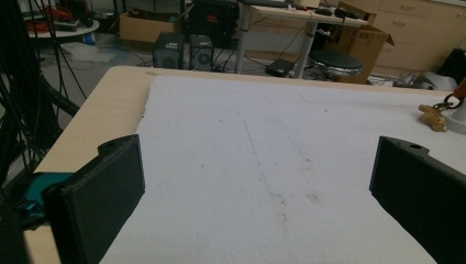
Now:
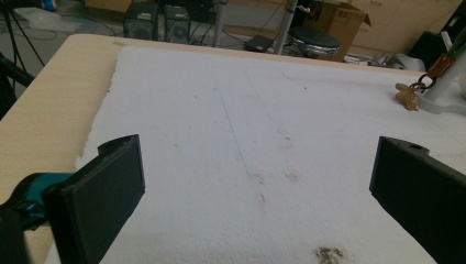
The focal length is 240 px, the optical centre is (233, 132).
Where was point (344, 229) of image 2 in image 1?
[367, 250]
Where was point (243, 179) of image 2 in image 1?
[265, 199]
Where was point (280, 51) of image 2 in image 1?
[301, 73]
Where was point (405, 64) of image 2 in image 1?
[434, 82]
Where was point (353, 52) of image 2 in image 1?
[377, 72]
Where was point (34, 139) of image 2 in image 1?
[80, 159]
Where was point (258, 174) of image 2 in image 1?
[280, 194]
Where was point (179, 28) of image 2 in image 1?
[203, 54]
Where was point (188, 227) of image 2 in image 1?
[214, 242]
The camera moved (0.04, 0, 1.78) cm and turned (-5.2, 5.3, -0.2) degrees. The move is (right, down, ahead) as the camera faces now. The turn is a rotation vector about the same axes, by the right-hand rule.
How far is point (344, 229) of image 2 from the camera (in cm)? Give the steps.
Match in image 1: (367, 250)
Lens distortion: small
Without the rotation = (367, 250) rotated by (5.2, -5.3, 0.2) degrees = (335, 220)
Parallax in x = 335 − 344 = -9 px, too small to triangulate
Depth ≈ 19.2 cm
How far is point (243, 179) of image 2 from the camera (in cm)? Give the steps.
Match in image 1: (265, 199)
Lens distortion: small
Without the rotation = (265, 199) rotated by (5.2, -5.3, 0.2) degrees = (242, 176)
Parallax in y = 176 − 179 = -3 px, too small to triangulate
Depth ≈ 21.1 cm
